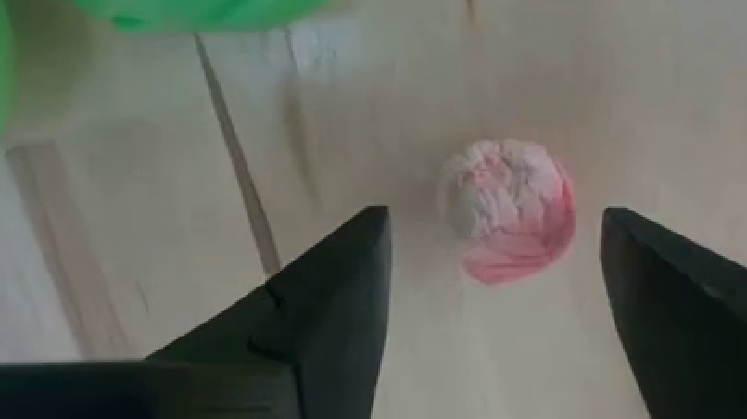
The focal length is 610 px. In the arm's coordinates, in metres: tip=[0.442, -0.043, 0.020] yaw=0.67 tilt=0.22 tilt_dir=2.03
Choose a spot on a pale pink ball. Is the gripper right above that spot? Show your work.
Pale pink ball: at (505, 180)
Where the gripper would land: (499, 203)
Error right in the picture ~ 0.002 m
Error up in the picture ~ 0.004 m
Picture right, in the arm's axes = (cos(yaw), sin(yaw)) = (cos(0.67), sin(0.67)) = (0.784, 0.621)
Picture up, in the arm's axes = (-sin(yaw), cos(yaw)) = (-0.621, 0.784)
Move = error right * picture right + error up * picture up = 0.002 * (0.784, 0.621) + 0.004 * (-0.621, 0.784) = (-0.001, 0.004) m
Target = tip + move = (0.442, -0.043) + (-0.001, 0.004) = (0.441, -0.039) m
Distance to move = sqrt((-0.001)**2 + 0.004**2) = 0.004 m
Lined up (within 0.02 m)? 0.004 < 0.02, so yes
